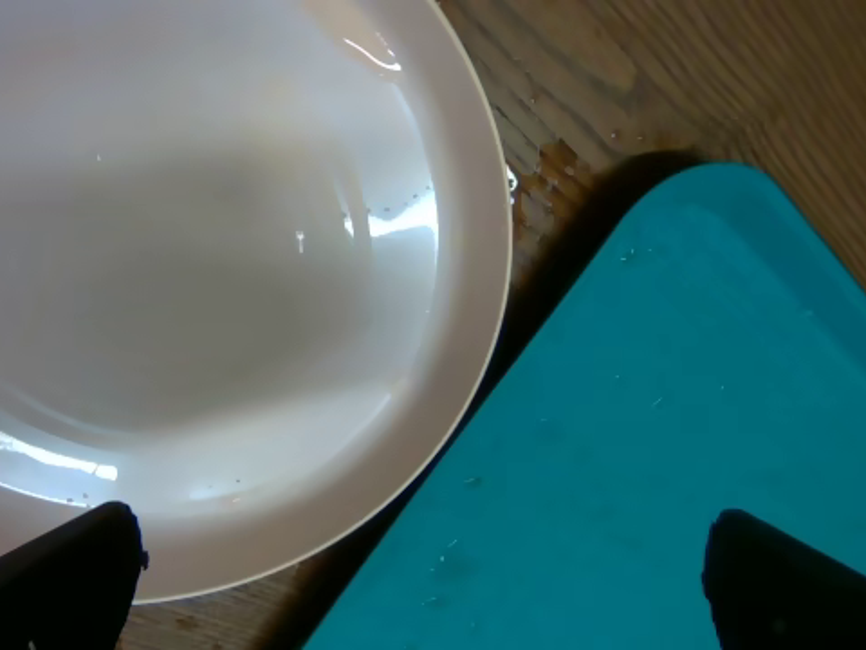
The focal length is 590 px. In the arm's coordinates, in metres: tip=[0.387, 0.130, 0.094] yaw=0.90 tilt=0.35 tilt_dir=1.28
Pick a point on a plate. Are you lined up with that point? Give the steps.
Plate: pixel (170, 271)
Going straight down, the gripper lands at: (317, 335)
Offset right in the picture: about -0.041 m
Offset up in the picture: about 0.022 m
Picture right, in the arm's axes = (cos(yaw), sin(yaw)) = (cos(0.90), sin(0.90)) = (0.622, 0.783)
Picture up, in the arm's axes = (-sin(yaw), cos(yaw)) = (-0.783, 0.622)
Move = offset right * picture right + offset up * picture up = -0.041 * (0.622, 0.783) + 0.022 * (-0.783, 0.622) = (-0.043, -0.018) m
New position = tip + move = (0.387, 0.130) + (-0.043, -0.018) = (0.344, 0.112) m
Distance to move = sqrt((-0.043)^2 + (-0.018)^2) = 0.047 m
Lined up (within 0.02 m)? 0.047 >= 0.02, so no
